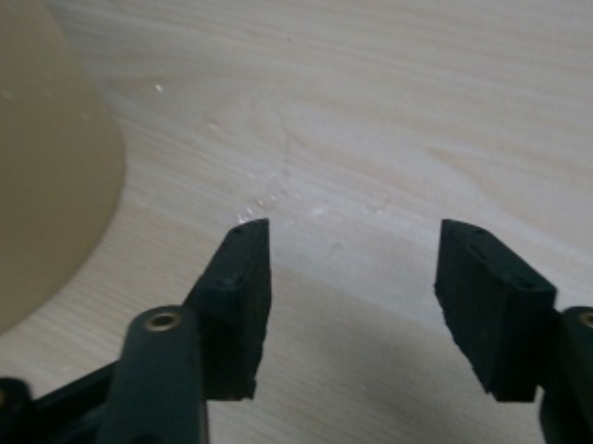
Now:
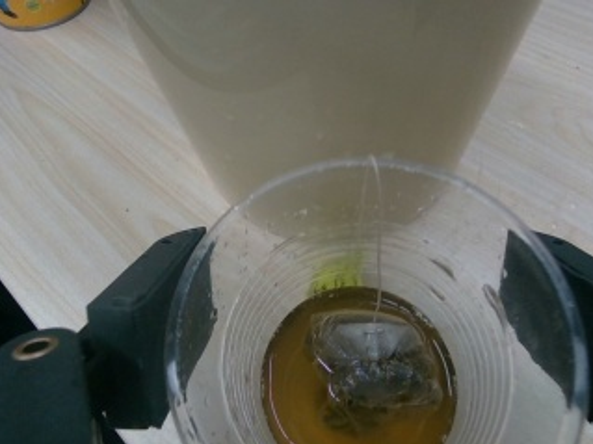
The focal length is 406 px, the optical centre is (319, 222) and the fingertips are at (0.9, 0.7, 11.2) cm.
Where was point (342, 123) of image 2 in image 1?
out of view
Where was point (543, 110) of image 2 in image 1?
[241, 103]
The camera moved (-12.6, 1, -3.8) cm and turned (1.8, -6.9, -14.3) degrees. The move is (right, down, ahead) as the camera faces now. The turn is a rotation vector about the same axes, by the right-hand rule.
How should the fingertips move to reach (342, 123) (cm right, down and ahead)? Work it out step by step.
In image 1: out of view, so can't triangulate
Depth ≈ 12.3 cm
Right of the camera = (x - centre x) · depth / focal length = (342 - 319) · 12.3 / 406 = 0.7 cm
Down from the camera = (y - centre y) · depth / focal length = (123 - 222) · 12.3 / 406 = -3.0 cm
From the fingertips = (right, down, depth) - fingertips = (0.7, -3.0, 12.3) - (0.9, 0.7, 11.2) = (-0.2, -3.7, 1.1) cm
Between the fingers? no
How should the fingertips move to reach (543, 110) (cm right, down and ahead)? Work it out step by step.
In image 1: (241, 103)
Lens distortion: small
Without the rotation = (241, 103) rotated by (-1.8, 6.9, 14.3) degrees = (320, 109)
Disparity in x = 320 - 543 = -223 px
Pixels from centre = 320 - 319 = 1 px
Depth = (focal length · move right - pixels from centre · move ahead) / disparity = (406 · (-12.6) - 1 · (-3.8)) / (-223) = (-5115.6 - (-3.8)) / (-223) = -5111.8 / (-223) = 22.9 cm
Right of the camera ≈ 12.8 cm
Down from the camera ≈ -6.4 cm
From the fingertips = (right, down, depth) - fingertips = (12.8, -6.4, 22.9) - (0.9, 0.7, 11.2) = (11.9, -7.1, 11.7) cm
Between the fingers? no
